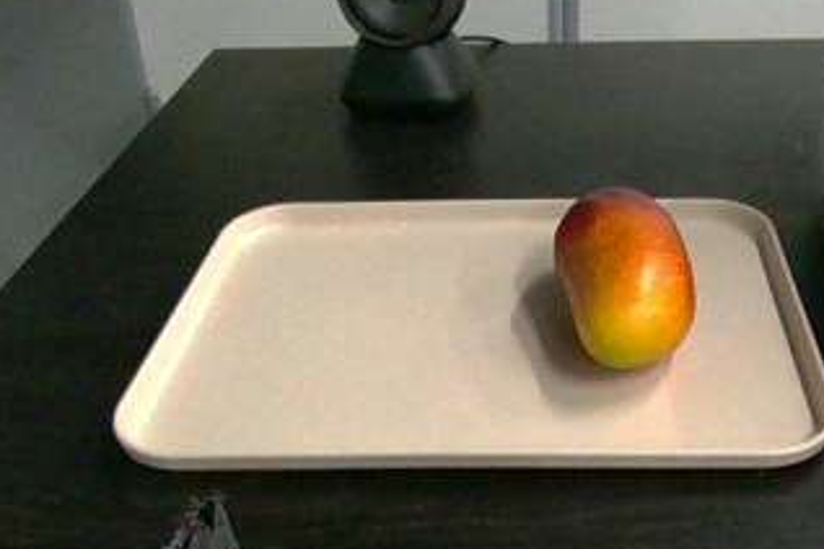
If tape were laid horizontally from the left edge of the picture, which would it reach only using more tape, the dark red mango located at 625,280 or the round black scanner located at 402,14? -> The dark red mango.
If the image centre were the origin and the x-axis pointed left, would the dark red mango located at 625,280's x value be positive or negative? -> Negative.
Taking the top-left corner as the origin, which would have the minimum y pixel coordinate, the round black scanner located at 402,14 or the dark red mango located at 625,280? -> The round black scanner.
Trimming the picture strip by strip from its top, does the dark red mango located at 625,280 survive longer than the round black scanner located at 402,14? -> Yes.
